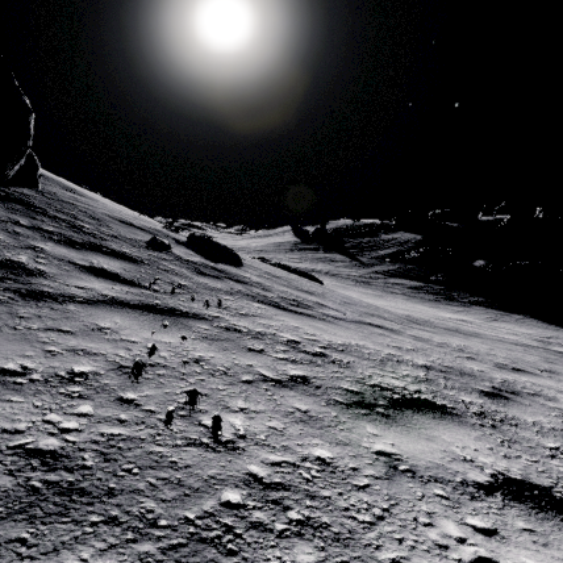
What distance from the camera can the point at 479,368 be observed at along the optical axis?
5145 millimetres

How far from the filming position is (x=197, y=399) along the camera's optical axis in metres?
2.19

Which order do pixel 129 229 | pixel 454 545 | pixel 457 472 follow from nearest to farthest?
pixel 454 545 < pixel 457 472 < pixel 129 229

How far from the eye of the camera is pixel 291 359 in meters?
3.28

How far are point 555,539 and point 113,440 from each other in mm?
1743

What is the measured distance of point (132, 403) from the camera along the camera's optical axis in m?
2.00

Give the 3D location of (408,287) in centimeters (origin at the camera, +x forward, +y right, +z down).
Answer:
(3339, 1037, 45)

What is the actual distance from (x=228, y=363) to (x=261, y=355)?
42 centimetres

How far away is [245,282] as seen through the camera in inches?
275

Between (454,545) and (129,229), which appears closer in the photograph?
(454,545)

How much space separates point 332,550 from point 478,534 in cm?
62

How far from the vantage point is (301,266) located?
3821 centimetres

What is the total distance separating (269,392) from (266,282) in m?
5.49

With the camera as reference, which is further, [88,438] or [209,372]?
[209,372]

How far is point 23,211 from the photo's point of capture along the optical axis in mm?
6003

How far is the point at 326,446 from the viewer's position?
2.00 metres

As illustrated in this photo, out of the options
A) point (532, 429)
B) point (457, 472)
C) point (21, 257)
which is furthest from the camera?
point (21, 257)

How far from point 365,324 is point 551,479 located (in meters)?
4.51

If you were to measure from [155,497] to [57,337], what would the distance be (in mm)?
1496

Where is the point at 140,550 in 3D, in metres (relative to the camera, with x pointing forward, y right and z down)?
(1.22, -0.36, 0.70)

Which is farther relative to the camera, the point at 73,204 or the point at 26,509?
the point at 73,204

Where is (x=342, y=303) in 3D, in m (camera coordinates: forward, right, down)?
(9.19, 1.37, 0.46)

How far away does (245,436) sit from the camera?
1.93 m
